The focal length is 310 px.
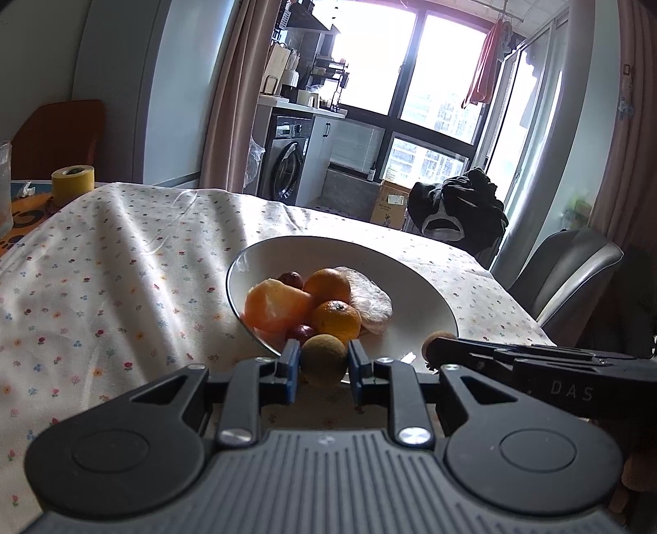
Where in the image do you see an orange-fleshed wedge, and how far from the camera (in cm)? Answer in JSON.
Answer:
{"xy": [277, 307], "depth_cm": 20.4}

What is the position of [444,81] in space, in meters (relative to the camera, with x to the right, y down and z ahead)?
(1.054, -1.685, 2.140)

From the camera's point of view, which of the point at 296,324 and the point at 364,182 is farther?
the point at 364,182

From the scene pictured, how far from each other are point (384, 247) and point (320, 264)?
0.174m

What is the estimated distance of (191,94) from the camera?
85.7cm

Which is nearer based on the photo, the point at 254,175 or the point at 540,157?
the point at 540,157

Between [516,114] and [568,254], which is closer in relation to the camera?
[568,254]

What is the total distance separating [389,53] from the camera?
220.0 centimetres

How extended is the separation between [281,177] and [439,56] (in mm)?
1845

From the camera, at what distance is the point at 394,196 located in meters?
2.371

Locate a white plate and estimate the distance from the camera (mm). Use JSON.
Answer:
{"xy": [410, 284], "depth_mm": 316}

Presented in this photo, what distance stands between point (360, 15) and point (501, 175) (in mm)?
1964

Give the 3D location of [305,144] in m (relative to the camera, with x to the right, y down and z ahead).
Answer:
(-0.133, -0.902, 1.992)

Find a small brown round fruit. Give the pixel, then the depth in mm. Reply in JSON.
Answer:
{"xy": [322, 358], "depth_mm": 129}

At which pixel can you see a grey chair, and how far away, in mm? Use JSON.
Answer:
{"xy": [570, 271], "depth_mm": 854}

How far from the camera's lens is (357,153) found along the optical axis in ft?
8.916

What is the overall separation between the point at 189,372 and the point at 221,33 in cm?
121.8

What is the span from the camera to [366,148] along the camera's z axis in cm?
267.8

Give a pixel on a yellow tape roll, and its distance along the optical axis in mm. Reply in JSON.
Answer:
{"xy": [73, 185], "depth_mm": 331}

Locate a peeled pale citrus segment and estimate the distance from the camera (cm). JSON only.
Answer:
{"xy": [370, 302], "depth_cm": 27.3}

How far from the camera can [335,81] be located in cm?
236.9

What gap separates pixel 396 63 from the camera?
2.226m

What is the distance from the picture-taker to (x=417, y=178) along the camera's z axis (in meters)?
2.652
